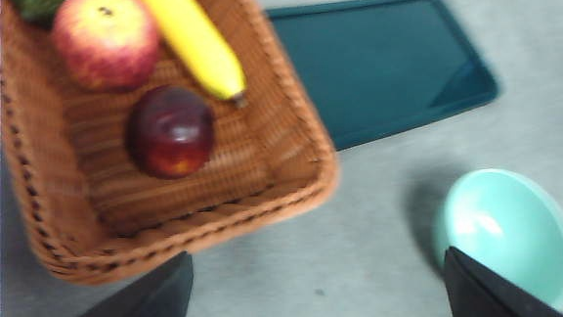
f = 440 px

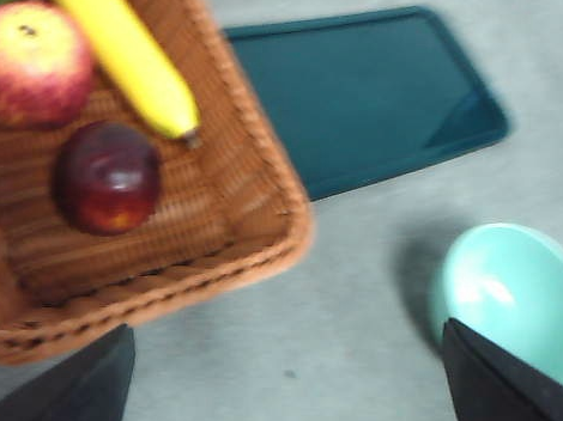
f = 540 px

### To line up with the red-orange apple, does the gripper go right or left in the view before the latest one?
left

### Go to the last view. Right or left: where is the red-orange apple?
left

